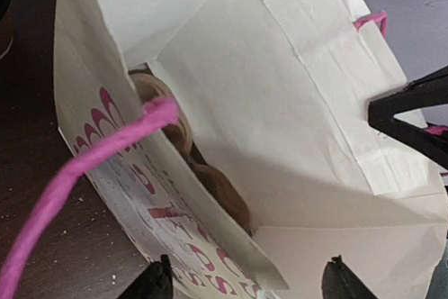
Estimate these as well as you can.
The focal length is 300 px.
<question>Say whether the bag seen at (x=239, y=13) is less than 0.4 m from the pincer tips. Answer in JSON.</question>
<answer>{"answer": true}</answer>
